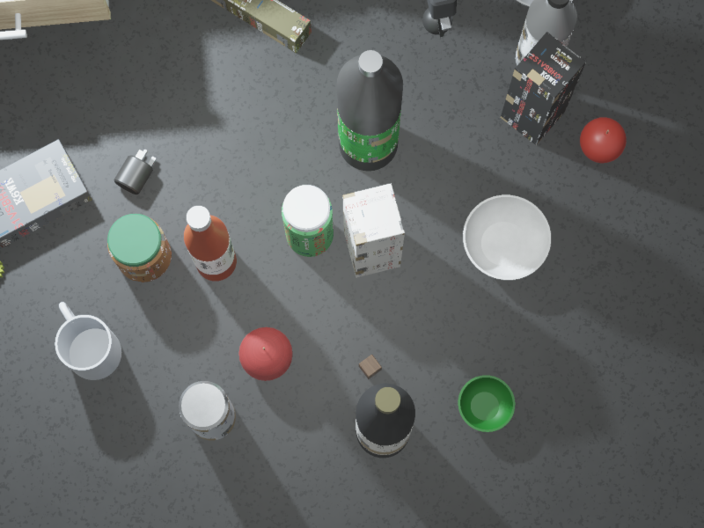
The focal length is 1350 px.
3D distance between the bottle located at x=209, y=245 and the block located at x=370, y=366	29 cm
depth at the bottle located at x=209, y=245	180 cm
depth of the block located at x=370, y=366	190 cm
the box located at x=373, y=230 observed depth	178 cm
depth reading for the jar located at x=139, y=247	187 cm
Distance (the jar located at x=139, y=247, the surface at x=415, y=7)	57 cm
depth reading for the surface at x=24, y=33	187 cm
